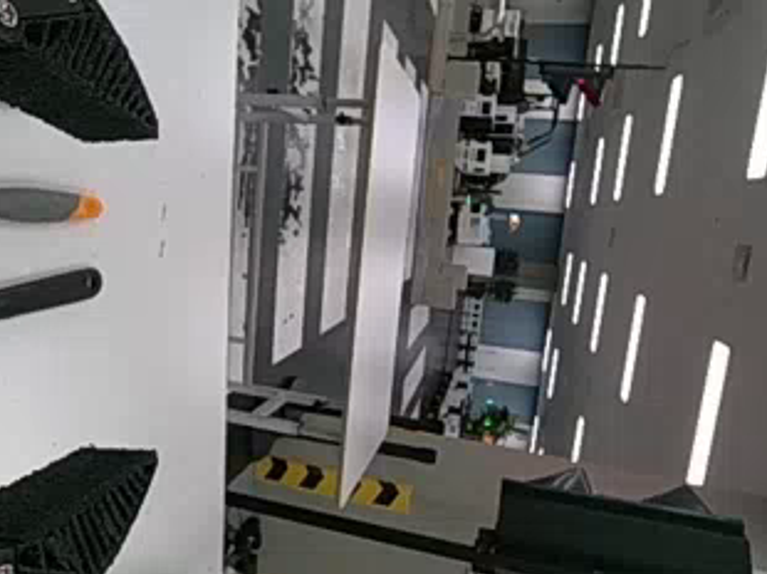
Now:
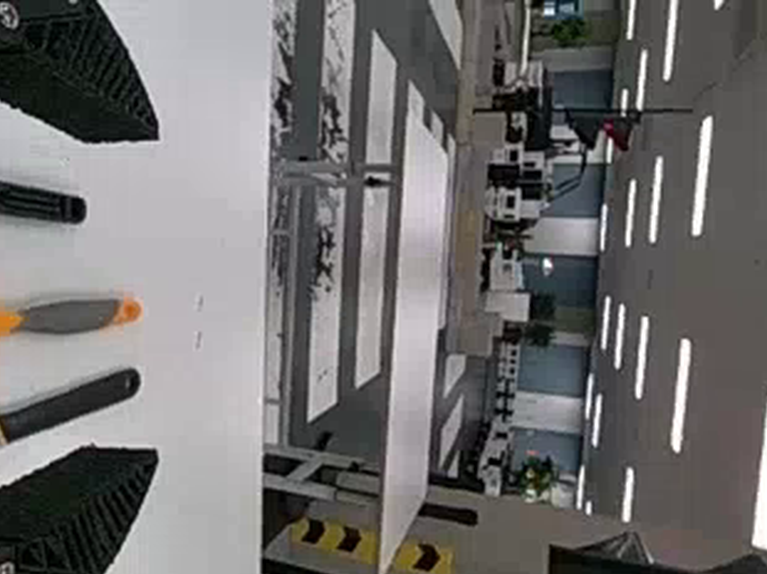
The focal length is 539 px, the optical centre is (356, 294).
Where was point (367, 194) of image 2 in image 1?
[338, 135]
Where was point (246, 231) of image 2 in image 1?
[211, 143]
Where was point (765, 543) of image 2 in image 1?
[698, 478]
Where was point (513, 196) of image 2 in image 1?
[484, 150]
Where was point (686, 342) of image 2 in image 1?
[641, 298]
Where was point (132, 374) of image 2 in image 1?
[93, 274]
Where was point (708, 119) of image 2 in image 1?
[679, 78]
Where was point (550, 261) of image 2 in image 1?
[517, 216]
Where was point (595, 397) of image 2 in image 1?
[552, 351]
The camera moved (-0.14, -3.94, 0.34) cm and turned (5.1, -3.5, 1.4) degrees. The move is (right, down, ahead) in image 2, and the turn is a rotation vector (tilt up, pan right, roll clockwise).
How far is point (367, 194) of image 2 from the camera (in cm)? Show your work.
In image 1: (338, 135)
Lens distortion: small
Corrected for the turn = (338, 135) rotated by (-5.1, 3.5, -1.4) degrees = (368, 186)
Parallax in y = 186 - 194 = -8 px, too small to triangulate
Estimated depth ~ 336.5 cm
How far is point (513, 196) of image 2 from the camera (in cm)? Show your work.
In image 1: (484, 150)
Lens distortion: small
Corrected for the turn = (484, 150) rotated by (-5.1, 3.5, -1.4) degrees = (513, 195)
Parallax in y = 195 - 196 = -1 px, too small to triangulate
Estimated depth ~ 881.7 cm
